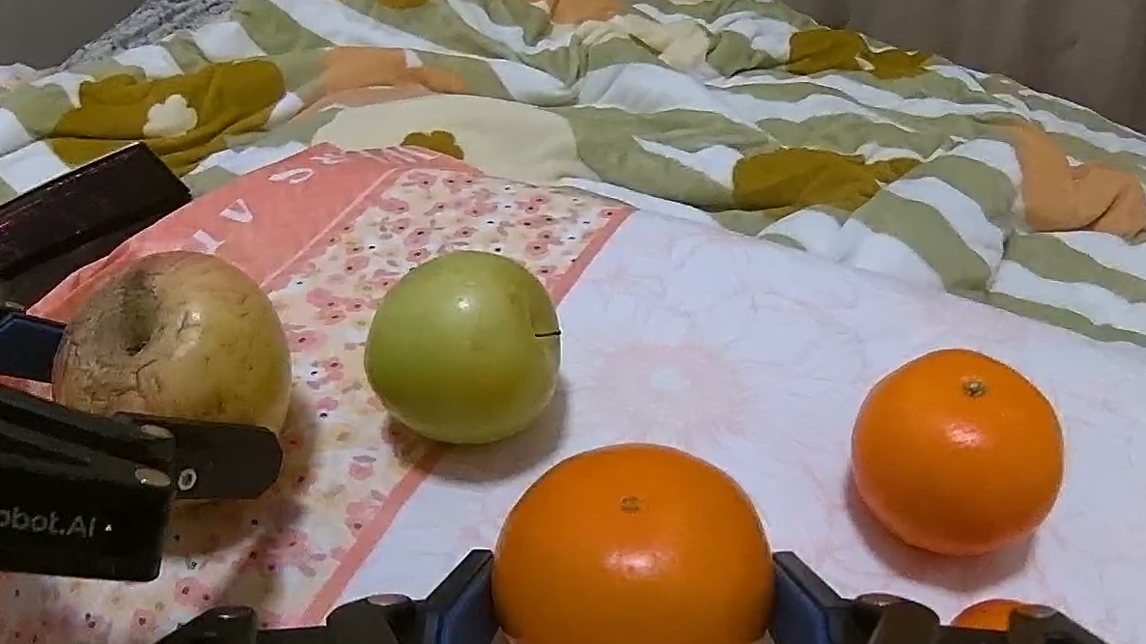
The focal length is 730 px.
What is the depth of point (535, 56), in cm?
84.8
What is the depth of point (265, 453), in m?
0.160
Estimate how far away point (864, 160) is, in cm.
73.5
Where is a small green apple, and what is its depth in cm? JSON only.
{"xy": [464, 334], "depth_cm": 17.9}
